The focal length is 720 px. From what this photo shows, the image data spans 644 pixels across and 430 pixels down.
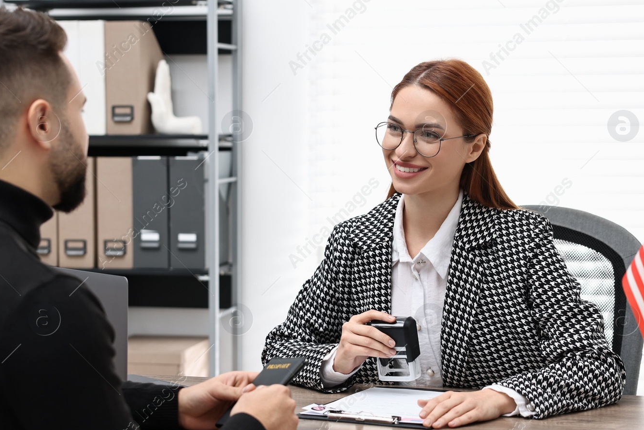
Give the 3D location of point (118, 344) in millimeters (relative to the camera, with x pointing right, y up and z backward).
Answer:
(-362, -230, -1289)

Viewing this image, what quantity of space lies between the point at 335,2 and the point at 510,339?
186 centimetres

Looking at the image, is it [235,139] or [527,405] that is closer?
[527,405]

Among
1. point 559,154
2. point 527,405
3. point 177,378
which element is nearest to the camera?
point 527,405

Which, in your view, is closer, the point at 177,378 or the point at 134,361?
the point at 177,378

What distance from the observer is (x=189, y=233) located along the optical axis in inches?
113

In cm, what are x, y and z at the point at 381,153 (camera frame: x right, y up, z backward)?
(24, 25, -293)

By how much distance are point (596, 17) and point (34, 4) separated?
2.24 meters

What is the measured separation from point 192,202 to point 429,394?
65.7 inches

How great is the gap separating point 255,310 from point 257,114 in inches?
33.1

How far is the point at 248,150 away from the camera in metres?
3.08

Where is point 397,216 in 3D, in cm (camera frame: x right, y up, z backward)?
(18, 0, -172)

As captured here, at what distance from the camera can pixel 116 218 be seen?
112 inches

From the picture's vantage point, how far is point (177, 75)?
10.3 ft

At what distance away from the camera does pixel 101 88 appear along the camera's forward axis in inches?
111

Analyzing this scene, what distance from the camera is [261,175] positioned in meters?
3.08

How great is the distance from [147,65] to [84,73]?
24 centimetres

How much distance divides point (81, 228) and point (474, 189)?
1.77 meters

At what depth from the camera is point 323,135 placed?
2988 mm

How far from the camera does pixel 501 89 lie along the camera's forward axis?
2842mm

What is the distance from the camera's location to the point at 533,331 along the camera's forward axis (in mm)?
1500

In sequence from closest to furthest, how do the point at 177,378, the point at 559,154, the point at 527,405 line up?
1. the point at 527,405
2. the point at 177,378
3. the point at 559,154

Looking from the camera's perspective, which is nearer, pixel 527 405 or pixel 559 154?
pixel 527 405
